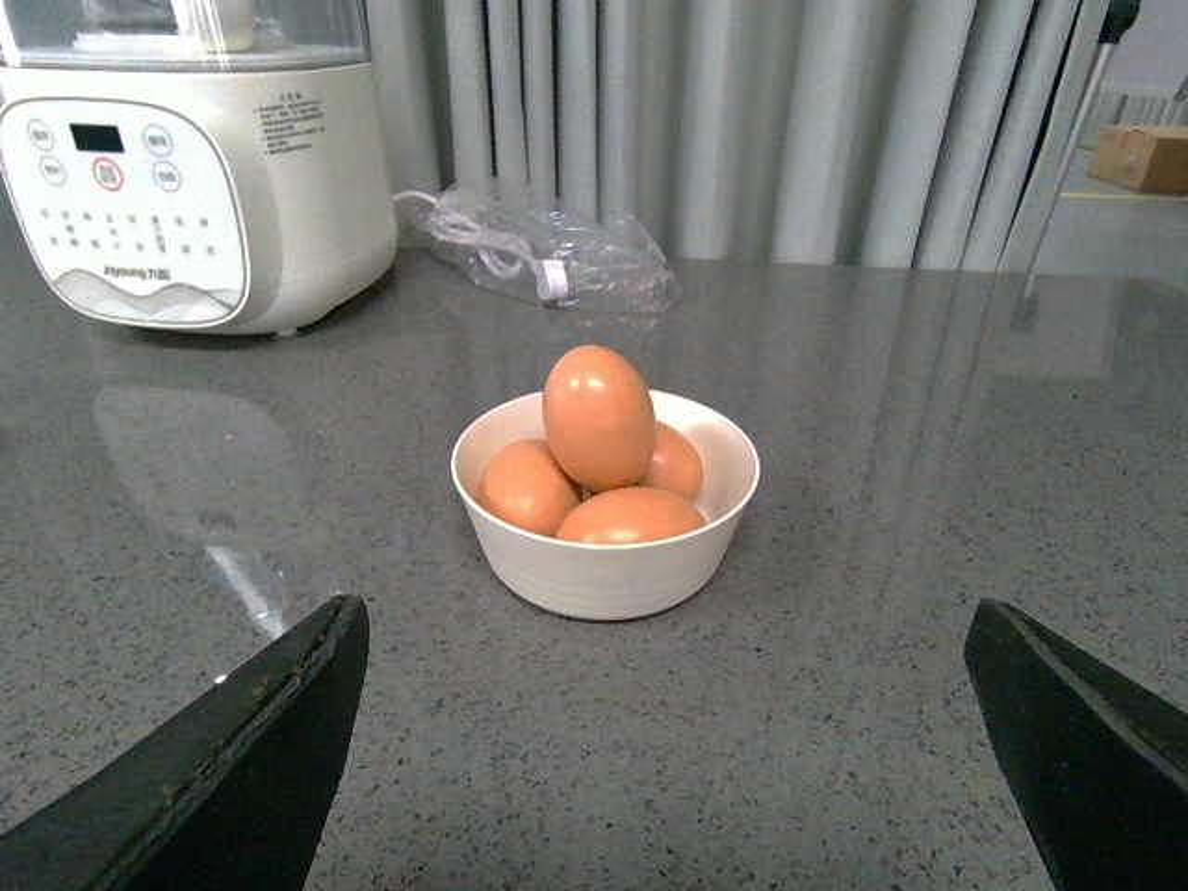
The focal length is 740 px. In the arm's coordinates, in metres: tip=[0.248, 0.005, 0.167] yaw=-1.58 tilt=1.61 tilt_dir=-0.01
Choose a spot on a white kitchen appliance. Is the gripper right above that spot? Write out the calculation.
White kitchen appliance: pixel (195, 175)
Going straight down, the gripper lands: below the image
Gap right in the image ≈ -0.237 m
Gap up in the image ≈ 0.362 m
Image right, in the arm's axes = (cos(yaw), sin(yaw)) = (cos(-1.58), sin(-1.58)) = (-0.009, -1.000)
Image up, in the arm's axes = (-sin(yaw), cos(yaw)) = (1.000, -0.009)
Move = gap right × image right + gap up × image up = -0.237 × (-0.009, -1.000) + 0.362 × (1.000, -0.009) = (0.364, 0.234) m
New position = tip + move = (0.248, 0.005) + (0.364, 0.234) = (0.612, 0.239) m
Length of the move = √(0.364² + 0.234²) = 0.433 m
Lined up (within 0.02 m)? 0.433 ≥ 0.02, so no
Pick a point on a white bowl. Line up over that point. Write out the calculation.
White bowl: pixel (604, 583)
Going straight down, the gripper lands: below the image
Gap right in the image ≈ -0.008 m
Gap up in the image ≈ 0.125 m
Image right, in the arm's axes = (cos(yaw), sin(yaw)) = (cos(-1.58), sin(-1.58)) = (-0.009, -1.000)
Image up, in the arm's axes = (-sin(yaw), cos(yaw)) = (1.000, -0.009)
Move = gap right × image right + gap up × image up = -0.008 × (-0.009, -1.000) + 0.125 × (1.000, -0.009) = (0.125, 0.007) m
New position = tip + move = (0.248, 0.005) + (0.125, 0.007) = (0.373, 0.012) m
Length of the move = √(0.125² + 0.007²) = 0.125 m
Already lined up (within 0.02 m)? 0.125 ≥ 0.02, so no
